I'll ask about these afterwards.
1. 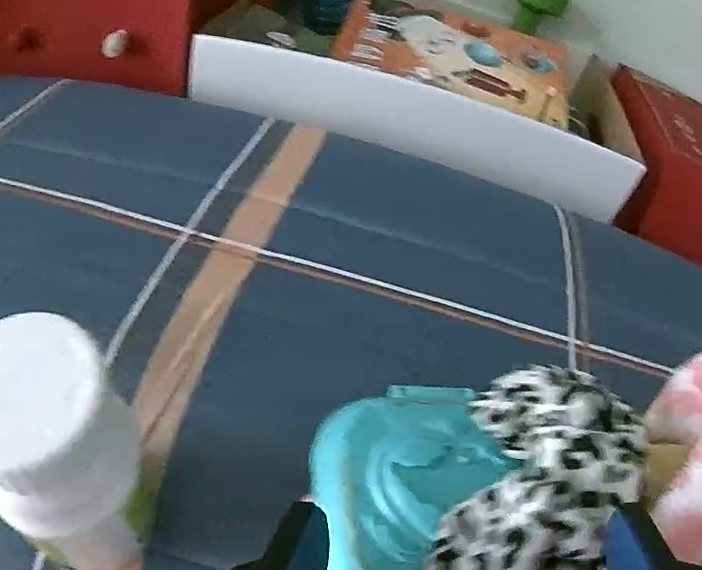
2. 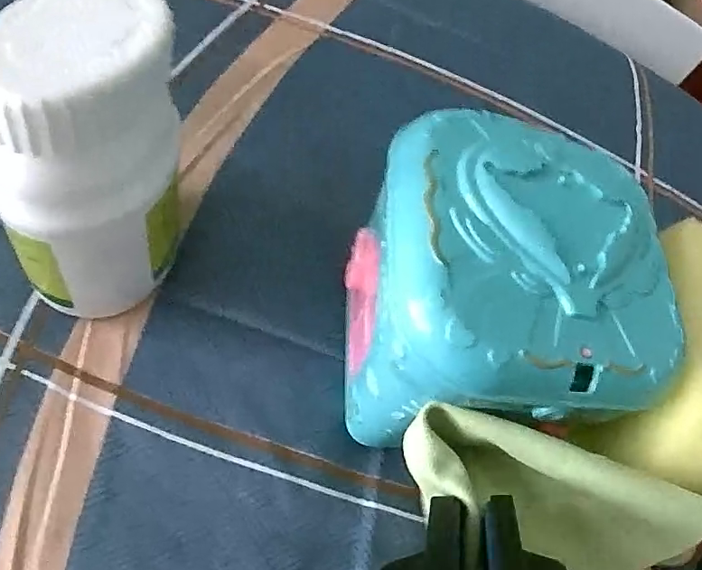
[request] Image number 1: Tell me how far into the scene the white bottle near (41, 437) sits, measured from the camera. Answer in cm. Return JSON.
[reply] {"estimate_cm": 12.4}
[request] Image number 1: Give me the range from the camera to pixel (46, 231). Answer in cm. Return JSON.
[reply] {"estimate_cm": 29.6}
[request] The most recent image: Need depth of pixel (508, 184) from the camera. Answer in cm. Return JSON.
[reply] {"estimate_cm": 12.9}
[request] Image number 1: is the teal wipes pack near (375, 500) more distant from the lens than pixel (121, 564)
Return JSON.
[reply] {"estimate": false}
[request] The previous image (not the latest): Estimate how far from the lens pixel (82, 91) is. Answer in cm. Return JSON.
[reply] {"estimate_cm": 41.0}
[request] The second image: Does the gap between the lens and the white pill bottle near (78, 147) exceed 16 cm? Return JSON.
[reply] {"estimate": false}
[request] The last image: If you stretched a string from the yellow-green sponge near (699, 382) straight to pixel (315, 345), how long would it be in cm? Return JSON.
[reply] {"estimate_cm": 12.4}
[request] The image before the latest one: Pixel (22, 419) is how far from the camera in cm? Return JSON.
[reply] {"estimate_cm": 12.6}
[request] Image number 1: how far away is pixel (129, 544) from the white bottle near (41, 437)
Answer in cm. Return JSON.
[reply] {"estimate_cm": 7.9}
